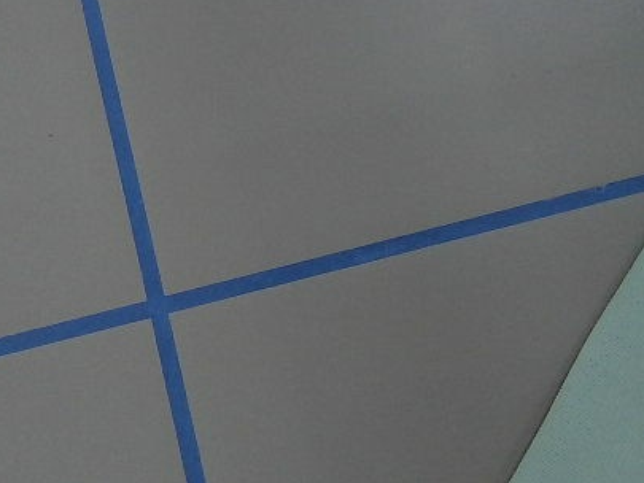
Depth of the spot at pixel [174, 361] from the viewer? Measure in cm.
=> 41.5 centimeters, roughly.
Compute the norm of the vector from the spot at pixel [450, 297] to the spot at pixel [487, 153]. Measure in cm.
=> Close to 8.8 centimeters.
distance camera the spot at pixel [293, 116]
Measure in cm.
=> About 43.6 centimeters.
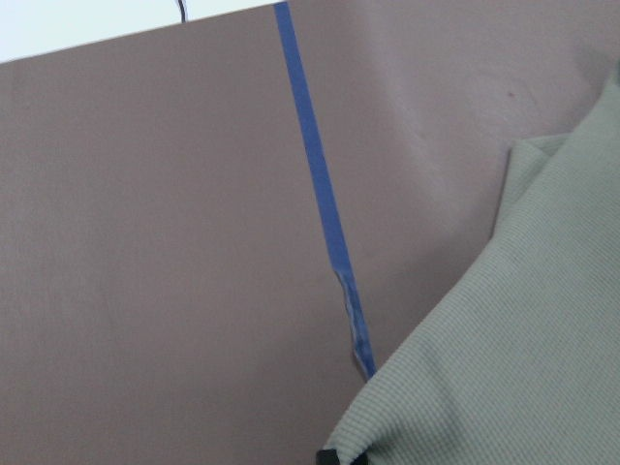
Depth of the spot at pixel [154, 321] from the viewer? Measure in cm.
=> 23.1 centimeters, roughly.
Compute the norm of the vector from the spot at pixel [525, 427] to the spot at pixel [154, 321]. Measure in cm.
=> Close to 18.0 centimeters.
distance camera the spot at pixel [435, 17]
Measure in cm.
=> About 30.8 centimeters.
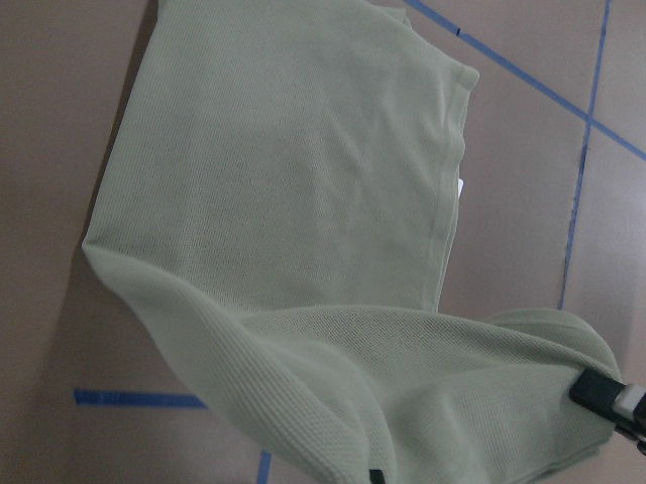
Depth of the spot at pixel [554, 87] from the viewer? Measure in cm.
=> 59.6 centimeters, roughly.
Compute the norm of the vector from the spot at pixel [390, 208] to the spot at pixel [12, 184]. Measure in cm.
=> Close to 31.1 centimeters.
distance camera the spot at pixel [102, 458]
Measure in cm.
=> About 33.4 centimeters.
